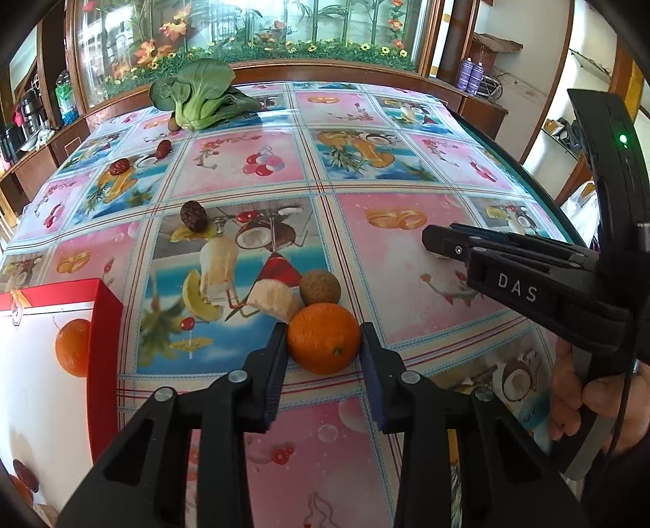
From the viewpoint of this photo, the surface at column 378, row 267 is 160 millimeters away.
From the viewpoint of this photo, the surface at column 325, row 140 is 262 millimeters away.
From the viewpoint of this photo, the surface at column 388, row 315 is 141 millimeters away.
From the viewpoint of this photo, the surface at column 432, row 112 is 385 millimeters away.
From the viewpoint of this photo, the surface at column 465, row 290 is 156 millimeters away.
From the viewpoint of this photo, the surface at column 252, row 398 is 71 millimeters away.
